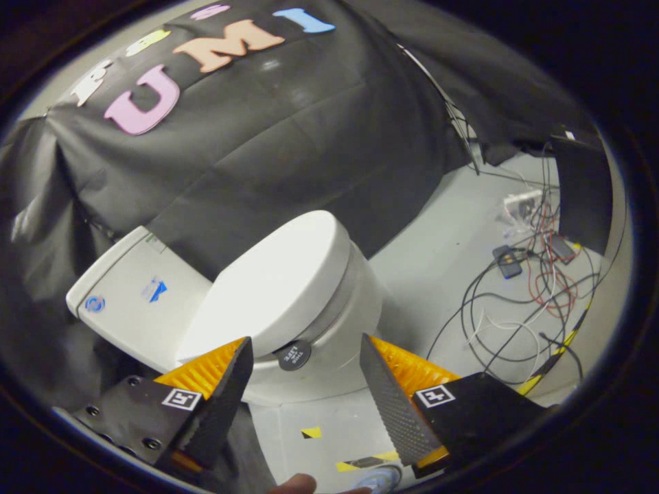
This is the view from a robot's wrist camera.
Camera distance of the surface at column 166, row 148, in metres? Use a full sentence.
The distance from the camera to the surface at column 166, row 148 is 0.542 metres.
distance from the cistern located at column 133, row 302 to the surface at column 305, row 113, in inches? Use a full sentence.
Measured point to point, the cistern located at column 133, row 302 and the surface at column 305, row 113 are 31.2 inches apart.
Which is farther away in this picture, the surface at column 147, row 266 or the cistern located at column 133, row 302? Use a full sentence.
Between the surface at column 147, row 266 and the cistern located at column 133, row 302, the greater distance from the camera belongs to the surface at column 147, row 266.
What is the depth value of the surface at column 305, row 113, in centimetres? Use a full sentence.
The distance between the lens and the surface at column 305, row 113 is 61.8 centimetres.
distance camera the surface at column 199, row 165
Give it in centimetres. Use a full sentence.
The distance from the camera to the surface at column 199, row 165 is 60.8 centimetres.
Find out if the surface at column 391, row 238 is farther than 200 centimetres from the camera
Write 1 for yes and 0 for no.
0
